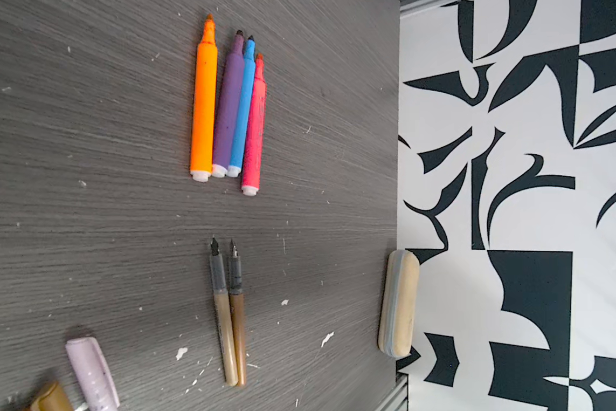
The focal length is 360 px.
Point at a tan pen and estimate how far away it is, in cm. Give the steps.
Pixel: (221, 303)
Opposite edges: (212, 239), (233, 385)
Size in pixels = sqrt((233 - 212)**2 + (385 - 239)**2) = 148 px
True size ~ 12.0 cm
Depth = focal length * true size / size in pixels = 360 * 12.0 / 148 = 29.2 cm
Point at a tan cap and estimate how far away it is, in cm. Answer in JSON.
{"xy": [53, 409], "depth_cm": 19.5}
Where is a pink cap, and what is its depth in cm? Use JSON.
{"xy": [81, 348], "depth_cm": 20.7}
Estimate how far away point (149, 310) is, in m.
0.26
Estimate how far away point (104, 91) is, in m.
0.23
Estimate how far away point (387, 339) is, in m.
0.62
